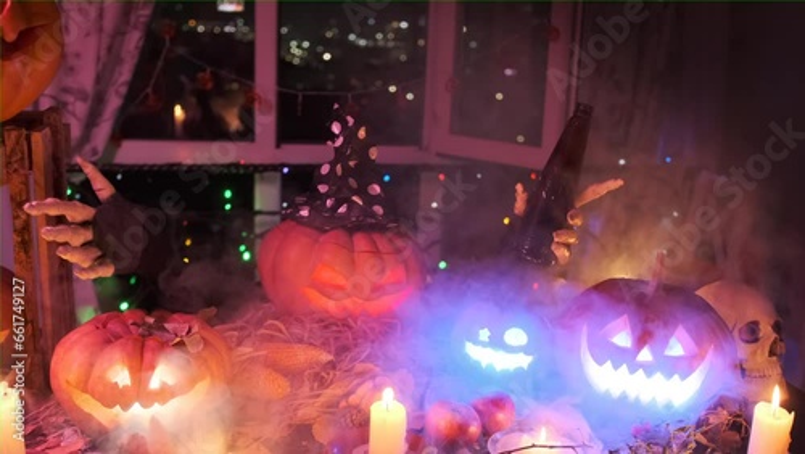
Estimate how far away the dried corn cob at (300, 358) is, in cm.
150.3
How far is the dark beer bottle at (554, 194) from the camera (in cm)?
164.6
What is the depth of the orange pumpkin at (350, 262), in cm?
170.6
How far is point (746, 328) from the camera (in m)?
1.604
